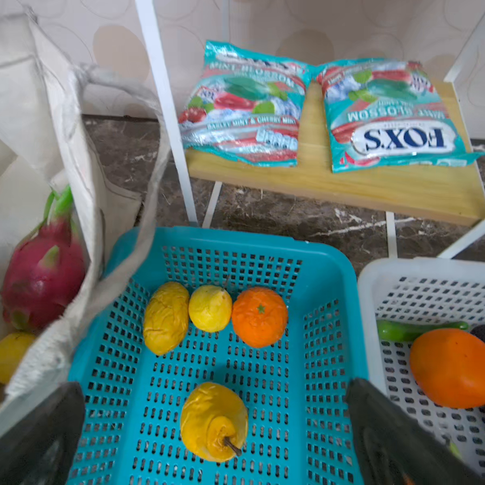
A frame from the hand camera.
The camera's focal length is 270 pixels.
1. Hauling the dragon fruit near <47, 268> over to the small yellow fruit near <209, 304>, which side of the dragon fruit near <47, 268> is the trailing side, right or left?
[1] right
[2] left
[2]
2. If the robot's leftward approach in the camera view was meant to end in line with the dragon fruit near <47, 268>, which error did it make, stopped short or overshot?
[1] stopped short
[2] overshot
[1]
